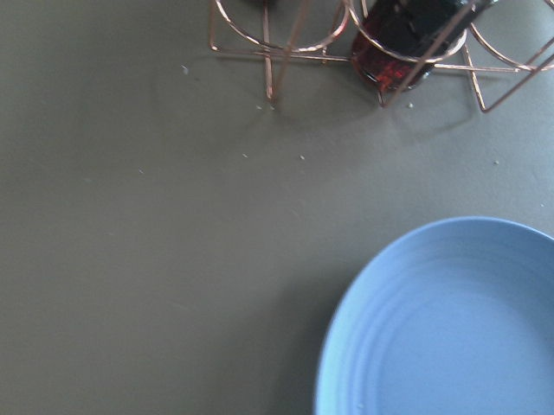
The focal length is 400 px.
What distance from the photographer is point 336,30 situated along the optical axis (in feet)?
1.017

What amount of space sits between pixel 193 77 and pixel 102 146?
0.082 metres

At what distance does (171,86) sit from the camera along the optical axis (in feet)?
0.935

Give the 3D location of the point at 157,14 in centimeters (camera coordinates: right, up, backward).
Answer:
(-9.1, 14.8, -30.3)

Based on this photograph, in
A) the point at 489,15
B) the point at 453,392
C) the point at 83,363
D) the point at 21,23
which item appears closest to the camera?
the point at 83,363

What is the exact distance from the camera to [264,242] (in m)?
0.260

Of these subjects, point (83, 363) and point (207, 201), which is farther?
point (207, 201)

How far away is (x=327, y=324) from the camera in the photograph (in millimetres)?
251

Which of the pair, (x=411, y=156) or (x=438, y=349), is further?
(x=411, y=156)

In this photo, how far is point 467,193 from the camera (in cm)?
30.3

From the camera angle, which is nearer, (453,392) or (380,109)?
(453,392)

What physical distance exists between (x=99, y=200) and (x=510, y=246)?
0.891ft

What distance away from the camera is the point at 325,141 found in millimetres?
294

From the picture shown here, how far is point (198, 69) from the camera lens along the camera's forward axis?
0.294 m

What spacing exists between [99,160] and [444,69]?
28.1 cm

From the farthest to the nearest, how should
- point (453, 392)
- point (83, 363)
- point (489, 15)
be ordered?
point (489, 15) > point (453, 392) > point (83, 363)

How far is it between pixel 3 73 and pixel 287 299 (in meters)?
0.238

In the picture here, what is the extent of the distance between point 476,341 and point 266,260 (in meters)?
0.147

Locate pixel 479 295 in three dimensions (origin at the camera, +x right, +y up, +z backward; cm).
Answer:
(13.8, -5.8, -27.5)

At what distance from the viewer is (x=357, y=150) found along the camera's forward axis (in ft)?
0.972

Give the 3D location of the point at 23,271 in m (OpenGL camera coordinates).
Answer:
(-0.143, -0.035, -0.227)

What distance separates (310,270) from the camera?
0.852ft

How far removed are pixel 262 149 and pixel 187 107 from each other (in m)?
0.060
